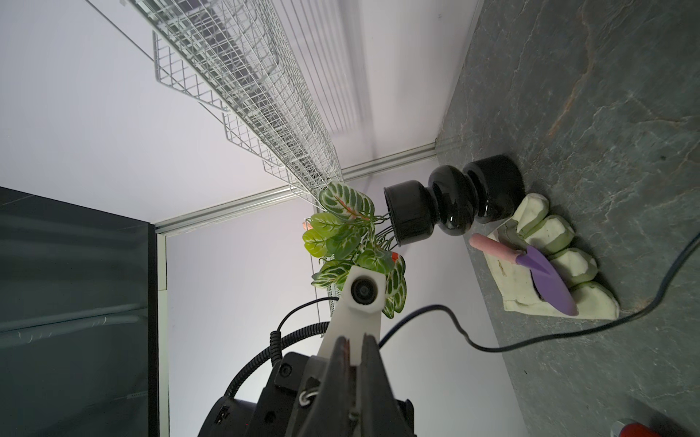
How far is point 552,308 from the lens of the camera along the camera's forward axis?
0.323m

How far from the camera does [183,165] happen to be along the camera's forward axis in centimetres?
58.1

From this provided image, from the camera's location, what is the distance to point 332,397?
65 mm

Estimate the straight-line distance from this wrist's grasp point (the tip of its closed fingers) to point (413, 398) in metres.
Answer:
0.665

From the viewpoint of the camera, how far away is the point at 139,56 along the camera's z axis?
1.082ft

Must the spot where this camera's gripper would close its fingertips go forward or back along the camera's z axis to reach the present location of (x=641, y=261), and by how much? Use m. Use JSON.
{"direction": "forward", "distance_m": 0.105}

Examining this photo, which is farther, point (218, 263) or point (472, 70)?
point (218, 263)

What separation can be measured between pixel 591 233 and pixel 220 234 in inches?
35.41

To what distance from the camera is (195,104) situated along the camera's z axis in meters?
0.424

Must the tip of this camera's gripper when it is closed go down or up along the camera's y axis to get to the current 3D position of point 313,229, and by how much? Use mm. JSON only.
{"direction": "up", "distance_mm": 29}

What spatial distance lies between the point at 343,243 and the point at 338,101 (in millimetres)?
308

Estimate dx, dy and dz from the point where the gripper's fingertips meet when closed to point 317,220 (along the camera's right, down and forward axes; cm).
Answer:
(-4.7, -4.0, 23.8)

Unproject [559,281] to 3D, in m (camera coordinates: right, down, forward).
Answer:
(0.231, 0.072, 0.272)

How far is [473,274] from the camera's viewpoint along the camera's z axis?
0.638m

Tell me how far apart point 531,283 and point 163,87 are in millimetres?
618

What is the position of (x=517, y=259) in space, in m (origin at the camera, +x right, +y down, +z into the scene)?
(0.239, 0.064, 0.354)

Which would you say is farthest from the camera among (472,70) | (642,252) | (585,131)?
(472,70)

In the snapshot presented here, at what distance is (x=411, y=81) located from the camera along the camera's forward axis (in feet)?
1.603

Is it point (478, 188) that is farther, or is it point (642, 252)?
point (478, 188)

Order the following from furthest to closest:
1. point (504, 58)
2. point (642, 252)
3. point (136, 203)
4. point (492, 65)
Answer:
point (136, 203) > point (492, 65) > point (504, 58) > point (642, 252)

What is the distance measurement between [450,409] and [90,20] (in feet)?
2.961

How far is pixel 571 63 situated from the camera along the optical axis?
0.719ft

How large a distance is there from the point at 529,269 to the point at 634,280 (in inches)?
5.51

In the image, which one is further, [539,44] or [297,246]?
[297,246]

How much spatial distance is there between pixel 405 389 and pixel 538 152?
0.594 meters

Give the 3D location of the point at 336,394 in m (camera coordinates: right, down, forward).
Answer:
(-0.004, 0.045, 0.065)

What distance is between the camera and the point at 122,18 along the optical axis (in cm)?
28.5
